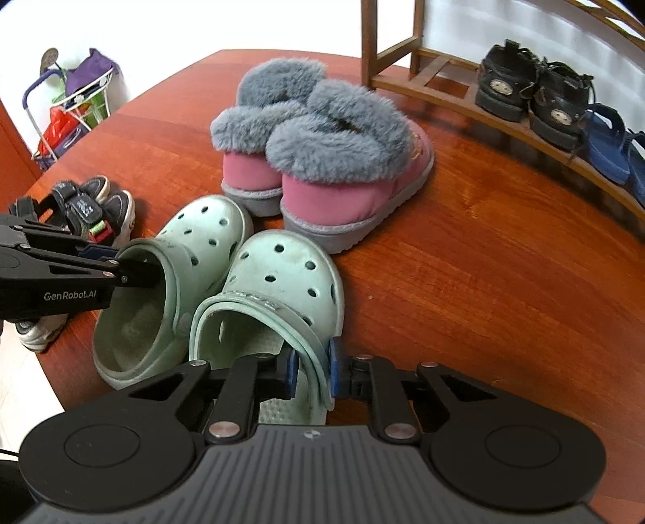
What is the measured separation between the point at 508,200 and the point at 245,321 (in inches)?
11.16

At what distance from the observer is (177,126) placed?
39.1 cm

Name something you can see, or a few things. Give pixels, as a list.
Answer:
- small trolley (69,109)
- slatted brown wooden shoe rack (407,81)

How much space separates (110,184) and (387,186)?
0.357m

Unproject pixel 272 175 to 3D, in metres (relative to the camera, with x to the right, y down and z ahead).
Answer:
(-0.031, -0.076, 0.231)

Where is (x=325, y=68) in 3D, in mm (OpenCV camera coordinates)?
(11, -171, 215)

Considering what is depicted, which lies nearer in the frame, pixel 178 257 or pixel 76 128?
pixel 178 257

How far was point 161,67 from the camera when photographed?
2.625 ft

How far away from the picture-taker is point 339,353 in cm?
10.8

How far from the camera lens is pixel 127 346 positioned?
0.569 feet

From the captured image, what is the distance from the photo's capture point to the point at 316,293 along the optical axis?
6.49 inches

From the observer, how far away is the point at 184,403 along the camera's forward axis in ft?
0.211

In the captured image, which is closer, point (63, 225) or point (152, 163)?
point (63, 225)

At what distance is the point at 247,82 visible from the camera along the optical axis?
0.768ft

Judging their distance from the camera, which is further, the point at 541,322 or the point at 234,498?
the point at 541,322

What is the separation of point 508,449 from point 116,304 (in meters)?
0.225

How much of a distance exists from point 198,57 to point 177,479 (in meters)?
0.998

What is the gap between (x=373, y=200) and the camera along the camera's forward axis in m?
0.214
